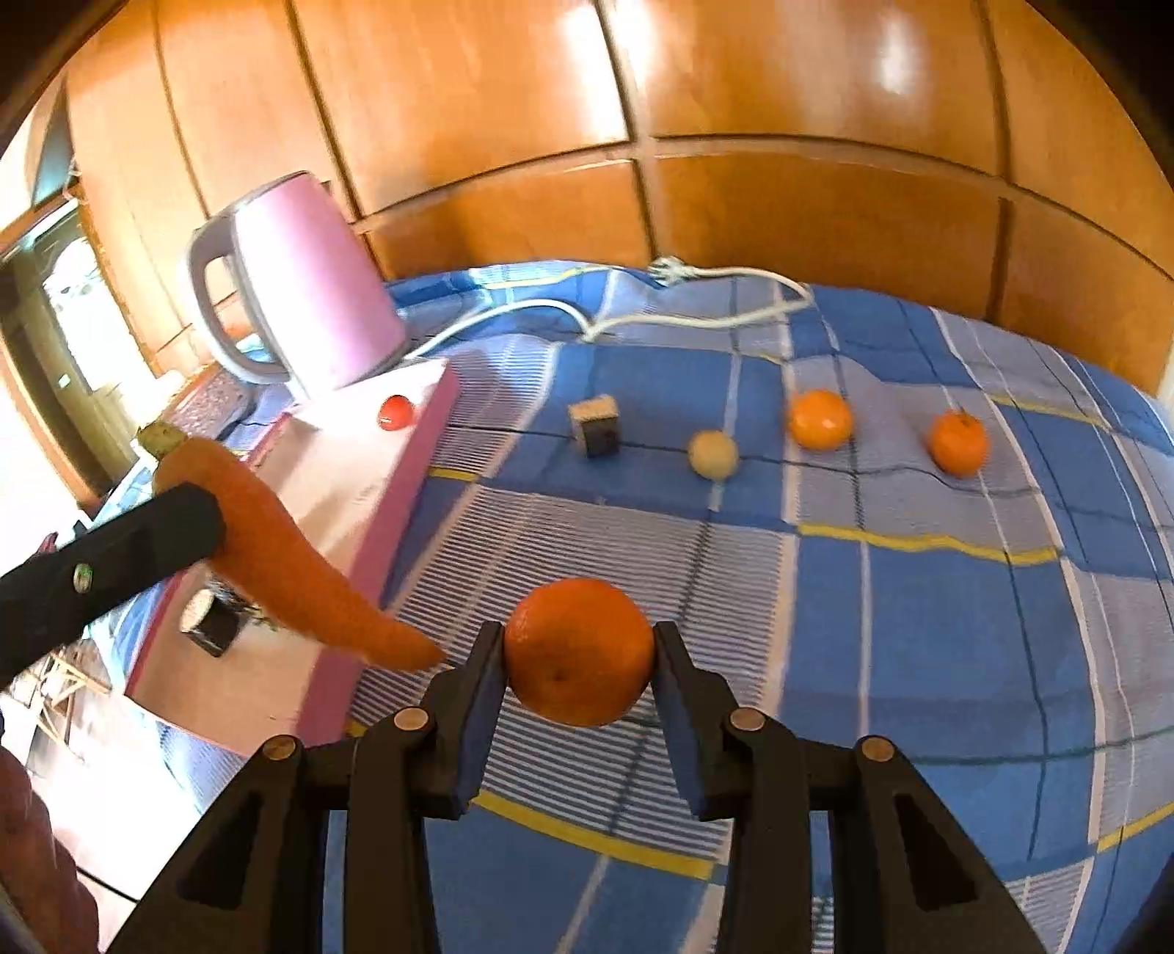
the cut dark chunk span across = 25 mm
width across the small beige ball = 27 mm
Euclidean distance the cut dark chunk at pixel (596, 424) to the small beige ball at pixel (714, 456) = 66 mm
